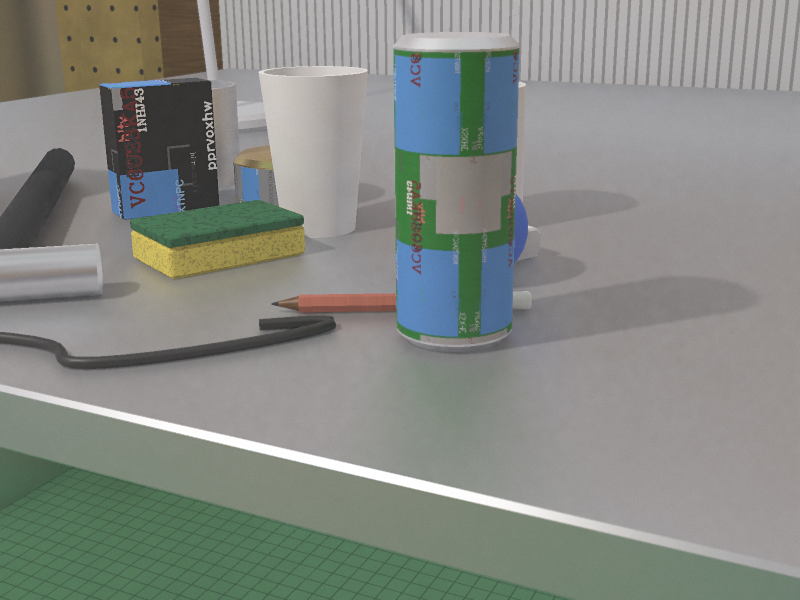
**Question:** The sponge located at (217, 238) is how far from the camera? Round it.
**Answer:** ~56 cm.

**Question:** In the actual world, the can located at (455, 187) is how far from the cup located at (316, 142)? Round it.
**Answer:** ~21 cm.

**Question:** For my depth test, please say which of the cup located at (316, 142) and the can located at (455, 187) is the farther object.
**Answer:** The cup.

